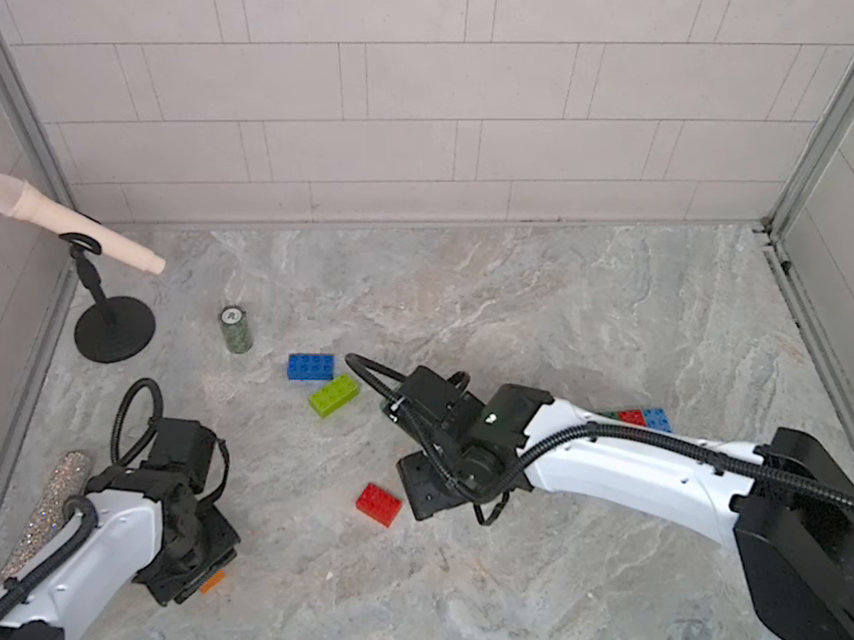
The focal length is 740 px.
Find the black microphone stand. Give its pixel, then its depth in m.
(114, 330), 1.057 m
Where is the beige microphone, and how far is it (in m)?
(14, 196), 0.843 m
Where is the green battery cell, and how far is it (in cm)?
(234, 321), 101.1 cm
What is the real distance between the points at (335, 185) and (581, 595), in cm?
69.3
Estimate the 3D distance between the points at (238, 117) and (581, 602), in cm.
79.2
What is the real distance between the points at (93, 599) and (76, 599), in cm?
2.5
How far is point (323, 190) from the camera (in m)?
1.197
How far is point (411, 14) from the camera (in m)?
0.972
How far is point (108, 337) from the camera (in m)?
1.045
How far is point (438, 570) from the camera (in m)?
0.862
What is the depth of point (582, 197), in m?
1.218
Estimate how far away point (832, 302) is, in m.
1.106
